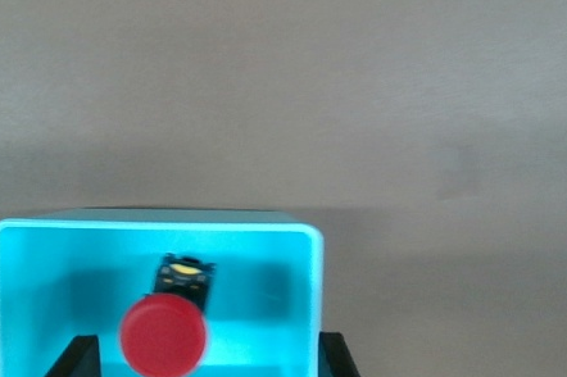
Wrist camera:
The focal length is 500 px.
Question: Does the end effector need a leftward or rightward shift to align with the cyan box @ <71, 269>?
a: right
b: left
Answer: b: left

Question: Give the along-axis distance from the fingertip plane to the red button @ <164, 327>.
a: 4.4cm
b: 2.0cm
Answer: a: 4.4cm

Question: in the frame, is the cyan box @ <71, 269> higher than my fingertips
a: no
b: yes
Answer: b: yes

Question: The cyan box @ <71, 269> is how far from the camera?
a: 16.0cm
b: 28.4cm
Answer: b: 28.4cm

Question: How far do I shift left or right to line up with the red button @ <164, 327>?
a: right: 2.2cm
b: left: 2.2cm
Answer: b: left: 2.2cm

